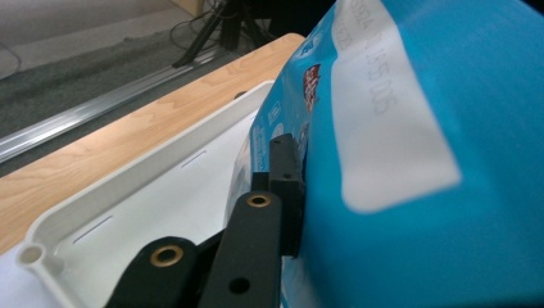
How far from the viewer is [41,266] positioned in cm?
18.7

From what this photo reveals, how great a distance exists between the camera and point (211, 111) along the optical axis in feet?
1.300

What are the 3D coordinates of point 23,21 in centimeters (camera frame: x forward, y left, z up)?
(135.7, 121.1, 65.0)

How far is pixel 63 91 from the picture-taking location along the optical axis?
116.5 centimetres

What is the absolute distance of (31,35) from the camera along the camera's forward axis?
131.7 cm

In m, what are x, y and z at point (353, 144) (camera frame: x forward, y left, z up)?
(0.076, -0.023, 0.002)

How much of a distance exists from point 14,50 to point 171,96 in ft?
4.474

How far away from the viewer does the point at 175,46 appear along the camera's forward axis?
5.015ft

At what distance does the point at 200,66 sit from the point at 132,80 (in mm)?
336

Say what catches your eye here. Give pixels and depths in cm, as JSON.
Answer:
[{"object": "tray", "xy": [128, 193], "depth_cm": 26.7}, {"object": "pouch", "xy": [416, 159], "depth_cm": 6.3}]

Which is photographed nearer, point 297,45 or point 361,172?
point 361,172

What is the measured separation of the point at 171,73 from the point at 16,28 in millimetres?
748

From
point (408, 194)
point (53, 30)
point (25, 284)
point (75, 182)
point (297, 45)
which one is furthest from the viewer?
point (53, 30)

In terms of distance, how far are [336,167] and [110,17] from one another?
1903mm

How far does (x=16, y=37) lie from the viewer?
1.283 m

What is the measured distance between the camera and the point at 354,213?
0.067 m

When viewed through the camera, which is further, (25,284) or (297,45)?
(297,45)

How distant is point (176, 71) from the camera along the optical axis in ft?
4.563
